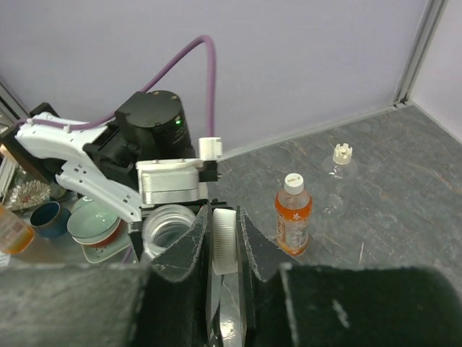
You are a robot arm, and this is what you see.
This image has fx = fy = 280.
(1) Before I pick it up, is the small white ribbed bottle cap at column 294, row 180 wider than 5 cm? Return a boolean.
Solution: False
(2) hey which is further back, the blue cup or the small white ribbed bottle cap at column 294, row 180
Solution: The blue cup, it's more distant.
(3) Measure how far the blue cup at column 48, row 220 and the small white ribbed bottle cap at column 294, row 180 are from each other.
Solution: About 63.7 cm apart.
